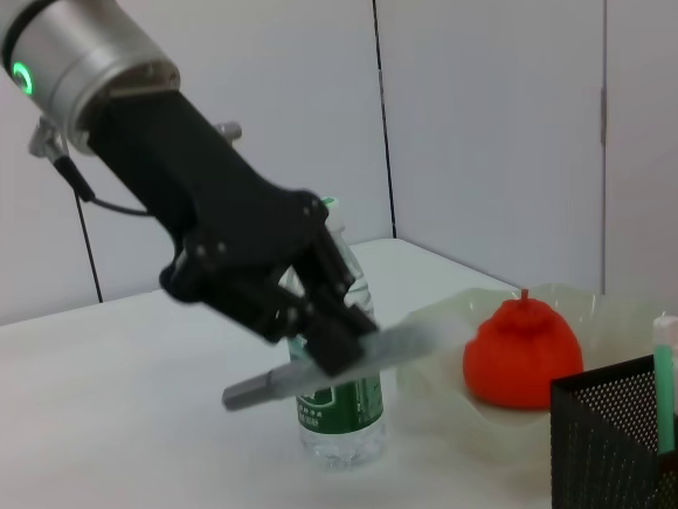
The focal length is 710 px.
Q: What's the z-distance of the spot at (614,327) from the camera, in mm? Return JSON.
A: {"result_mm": 552}
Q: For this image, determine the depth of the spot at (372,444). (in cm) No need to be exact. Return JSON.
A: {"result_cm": 47}
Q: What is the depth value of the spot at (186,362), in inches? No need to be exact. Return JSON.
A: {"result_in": 26}
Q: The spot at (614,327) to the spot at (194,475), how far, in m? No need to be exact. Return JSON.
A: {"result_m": 0.33}
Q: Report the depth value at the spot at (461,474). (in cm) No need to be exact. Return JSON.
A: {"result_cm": 45}
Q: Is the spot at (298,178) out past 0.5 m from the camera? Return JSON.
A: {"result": true}
